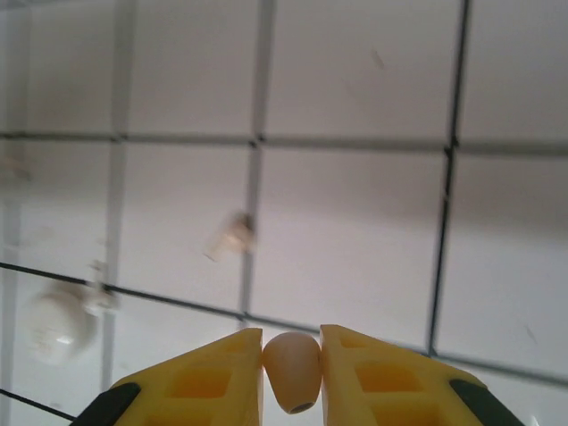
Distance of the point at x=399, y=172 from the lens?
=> roughly 17.2 cm
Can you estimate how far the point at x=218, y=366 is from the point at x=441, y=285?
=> roughly 13.1 cm
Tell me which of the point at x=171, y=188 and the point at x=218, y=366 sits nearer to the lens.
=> the point at x=218, y=366
